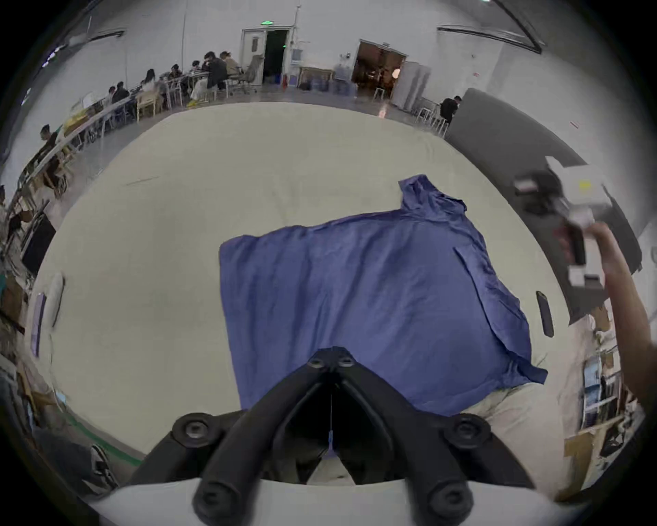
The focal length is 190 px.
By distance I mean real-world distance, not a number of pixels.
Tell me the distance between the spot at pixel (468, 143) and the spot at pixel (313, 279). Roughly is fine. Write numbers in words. one hundred forty-two centimetres
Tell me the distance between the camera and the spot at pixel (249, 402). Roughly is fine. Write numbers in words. seventeen centimetres
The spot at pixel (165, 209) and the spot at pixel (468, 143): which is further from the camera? the spot at pixel (468, 143)
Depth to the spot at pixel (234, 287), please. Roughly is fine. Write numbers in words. twenty-five centimetres
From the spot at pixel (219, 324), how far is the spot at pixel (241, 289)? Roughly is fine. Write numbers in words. six centimetres
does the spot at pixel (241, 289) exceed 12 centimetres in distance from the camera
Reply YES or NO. YES
